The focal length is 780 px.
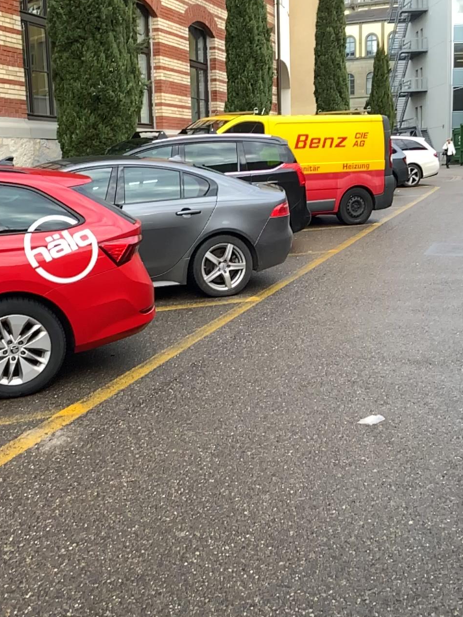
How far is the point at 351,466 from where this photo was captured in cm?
374

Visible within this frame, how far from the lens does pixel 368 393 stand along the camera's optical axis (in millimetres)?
4675

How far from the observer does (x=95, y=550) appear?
302cm

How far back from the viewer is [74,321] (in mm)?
4886

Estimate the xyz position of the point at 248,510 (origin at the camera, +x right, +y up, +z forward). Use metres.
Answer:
(0.07, -0.86, 3.33)

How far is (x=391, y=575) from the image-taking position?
9.24ft

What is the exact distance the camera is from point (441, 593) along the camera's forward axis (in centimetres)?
270

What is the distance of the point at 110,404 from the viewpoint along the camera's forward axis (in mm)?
4595

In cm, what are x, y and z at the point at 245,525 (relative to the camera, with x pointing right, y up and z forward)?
(6, -88, 321)

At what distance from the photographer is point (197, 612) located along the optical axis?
263 centimetres

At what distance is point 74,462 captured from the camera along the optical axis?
3.81m

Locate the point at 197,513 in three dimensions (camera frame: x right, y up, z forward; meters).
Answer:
(-0.14, -0.86, 3.30)
